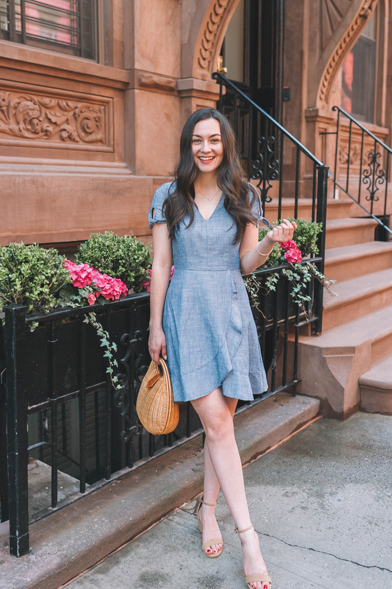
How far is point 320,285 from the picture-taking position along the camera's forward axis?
14.4 ft

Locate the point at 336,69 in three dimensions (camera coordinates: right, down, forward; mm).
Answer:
(1788, -2866, 7098)

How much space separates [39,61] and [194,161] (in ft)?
6.80

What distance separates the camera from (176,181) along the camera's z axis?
8.25ft

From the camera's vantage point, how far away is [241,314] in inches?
101

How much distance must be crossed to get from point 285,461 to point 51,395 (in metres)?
1.69

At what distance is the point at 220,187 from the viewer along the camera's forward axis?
2.48 meters

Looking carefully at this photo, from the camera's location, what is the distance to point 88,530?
2593 millimetres

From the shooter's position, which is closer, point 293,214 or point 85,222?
point 85,222

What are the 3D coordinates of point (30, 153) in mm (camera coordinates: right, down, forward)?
(-1185, -1010, 4023)

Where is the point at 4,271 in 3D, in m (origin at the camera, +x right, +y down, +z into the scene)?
(-0.79, -0.10, 2.32)

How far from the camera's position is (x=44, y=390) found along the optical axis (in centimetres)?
248

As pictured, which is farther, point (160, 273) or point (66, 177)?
point (66, 177)

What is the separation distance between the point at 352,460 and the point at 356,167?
6035 millimetres

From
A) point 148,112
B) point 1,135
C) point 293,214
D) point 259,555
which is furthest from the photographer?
point 293,214

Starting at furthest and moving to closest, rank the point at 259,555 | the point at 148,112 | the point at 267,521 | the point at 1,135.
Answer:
the point at 148,112 > the point at 1,135 > the point at 267,521 > the point at 259,555

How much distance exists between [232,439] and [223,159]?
1248 mm

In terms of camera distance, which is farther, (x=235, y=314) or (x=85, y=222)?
(x=85, y=222)

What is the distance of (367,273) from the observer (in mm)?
6060

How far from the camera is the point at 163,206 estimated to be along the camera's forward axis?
8.21ft

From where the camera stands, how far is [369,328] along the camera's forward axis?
4.72m

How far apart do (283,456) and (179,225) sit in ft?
6.12

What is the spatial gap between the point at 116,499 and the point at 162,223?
4.69 feet
